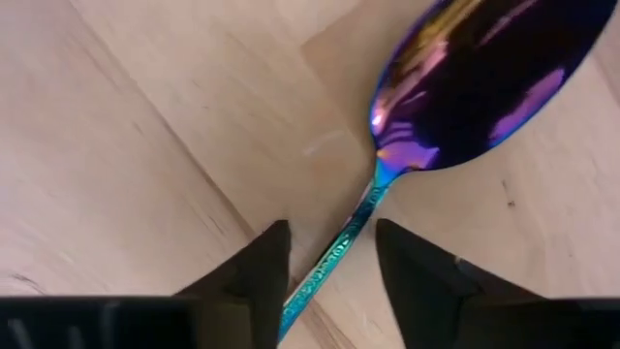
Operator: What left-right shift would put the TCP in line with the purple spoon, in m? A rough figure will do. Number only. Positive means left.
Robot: -0.04
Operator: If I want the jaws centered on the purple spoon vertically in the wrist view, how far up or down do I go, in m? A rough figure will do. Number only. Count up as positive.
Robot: +0.06
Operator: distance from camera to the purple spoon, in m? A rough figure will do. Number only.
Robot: 0.08
